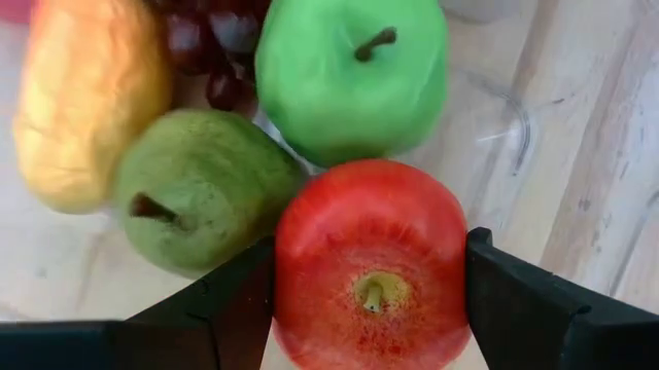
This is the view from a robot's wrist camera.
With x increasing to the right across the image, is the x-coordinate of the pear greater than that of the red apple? No
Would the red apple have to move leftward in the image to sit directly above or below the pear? Yes
